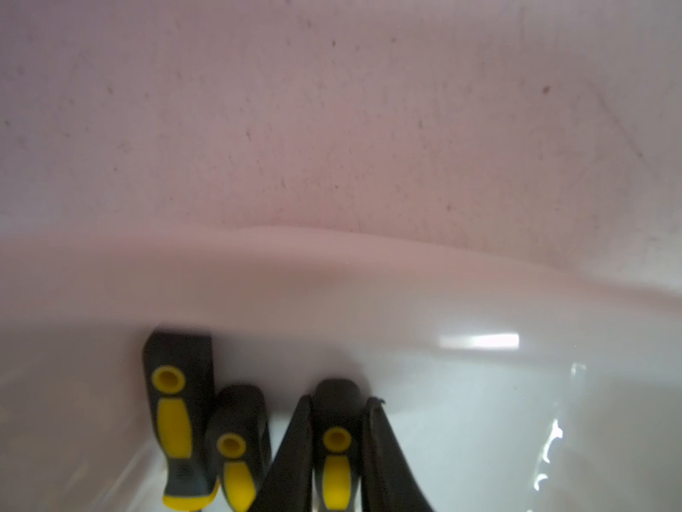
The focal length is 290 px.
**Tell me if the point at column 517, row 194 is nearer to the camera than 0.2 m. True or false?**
true

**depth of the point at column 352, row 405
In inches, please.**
3.3 in

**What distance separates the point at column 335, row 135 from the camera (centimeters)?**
7.6 cm

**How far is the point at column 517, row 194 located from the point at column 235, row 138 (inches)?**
3.1 in

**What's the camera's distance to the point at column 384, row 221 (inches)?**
3.2 in

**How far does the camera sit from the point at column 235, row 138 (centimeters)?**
7.5 cm

